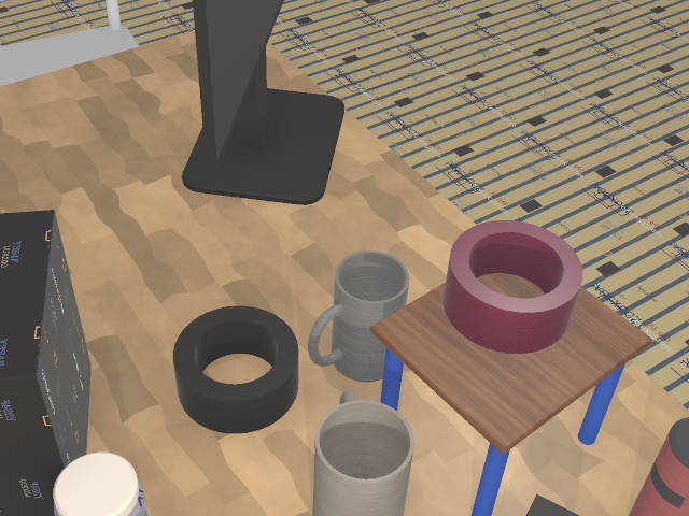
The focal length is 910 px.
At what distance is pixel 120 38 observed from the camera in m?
2.203

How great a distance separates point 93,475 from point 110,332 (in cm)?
25.1

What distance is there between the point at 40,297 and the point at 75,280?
29.6 cm

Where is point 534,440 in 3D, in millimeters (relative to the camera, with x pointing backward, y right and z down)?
(-834, 173, 167)

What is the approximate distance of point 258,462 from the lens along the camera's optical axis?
804mm

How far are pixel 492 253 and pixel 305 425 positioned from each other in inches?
9.22

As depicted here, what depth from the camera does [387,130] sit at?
9.038ft

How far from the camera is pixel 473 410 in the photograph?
68.2 cm

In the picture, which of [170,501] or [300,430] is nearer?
[170,501]

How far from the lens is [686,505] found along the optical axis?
0.689m

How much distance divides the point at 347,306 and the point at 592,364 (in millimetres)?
219

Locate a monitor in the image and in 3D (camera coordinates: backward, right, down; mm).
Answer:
[264, 139], at (-1132, -99, -147)

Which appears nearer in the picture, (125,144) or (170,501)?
(170,501)

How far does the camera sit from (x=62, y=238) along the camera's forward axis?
100.3 centimetres

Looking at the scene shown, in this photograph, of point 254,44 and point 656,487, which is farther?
point 254,44

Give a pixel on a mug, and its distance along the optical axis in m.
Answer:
(364, 455), 0.765 m

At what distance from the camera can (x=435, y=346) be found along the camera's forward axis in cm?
72.6

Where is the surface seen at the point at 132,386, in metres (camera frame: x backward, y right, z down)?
(-0.860, -0.199, 0.121)

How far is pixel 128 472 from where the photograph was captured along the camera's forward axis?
2.228ft
